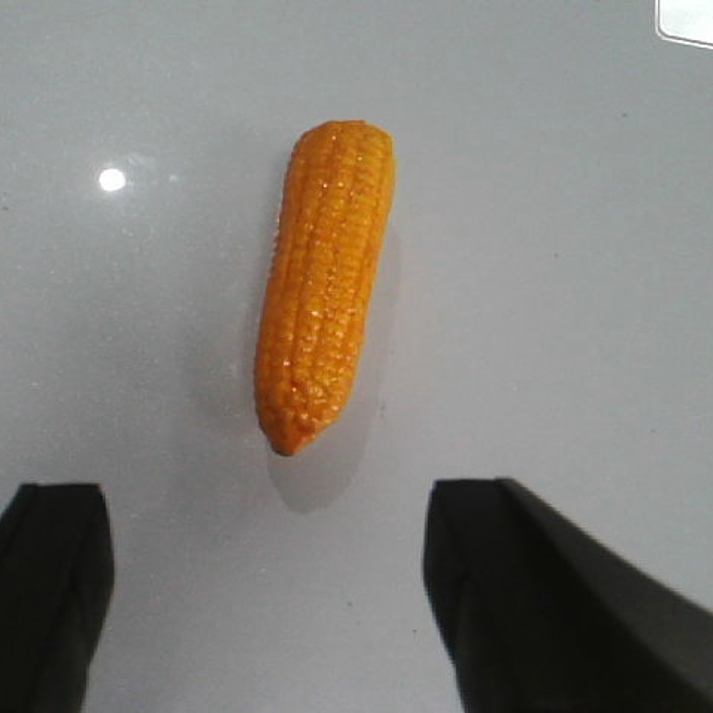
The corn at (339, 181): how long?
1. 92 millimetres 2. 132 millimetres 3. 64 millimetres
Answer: 2.
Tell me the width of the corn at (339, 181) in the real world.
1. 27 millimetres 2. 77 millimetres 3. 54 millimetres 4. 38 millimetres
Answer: 4.
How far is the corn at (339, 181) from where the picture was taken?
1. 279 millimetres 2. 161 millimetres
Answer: 1.
